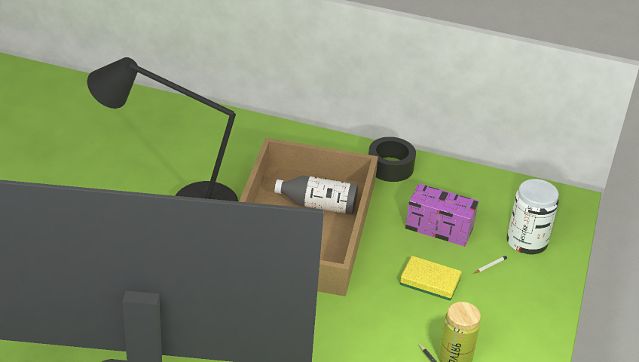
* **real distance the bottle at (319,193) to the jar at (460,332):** 0.5 meters
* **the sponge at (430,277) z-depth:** 2.2 meters
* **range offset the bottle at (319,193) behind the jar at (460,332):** 0.4 meters
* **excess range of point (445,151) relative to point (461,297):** 0.5 meters
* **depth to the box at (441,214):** 2.3 meters
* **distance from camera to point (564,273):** 2.3 meters
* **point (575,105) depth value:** 2.5 meters
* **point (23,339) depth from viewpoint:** 1.9 meters
